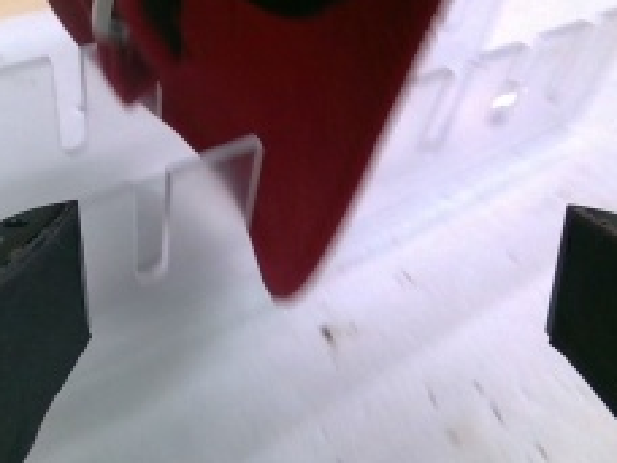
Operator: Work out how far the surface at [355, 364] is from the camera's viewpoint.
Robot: 20.1 cm
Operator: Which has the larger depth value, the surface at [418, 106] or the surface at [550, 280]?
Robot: The surface at [550, 280]
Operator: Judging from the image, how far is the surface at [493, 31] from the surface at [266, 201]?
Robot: 24.9 cm
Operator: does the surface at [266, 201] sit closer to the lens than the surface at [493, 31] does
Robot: Yep
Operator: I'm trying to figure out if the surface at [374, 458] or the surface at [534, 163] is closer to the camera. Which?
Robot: The surface at [374, 458]
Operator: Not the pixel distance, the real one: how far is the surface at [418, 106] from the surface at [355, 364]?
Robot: 9.0 cm
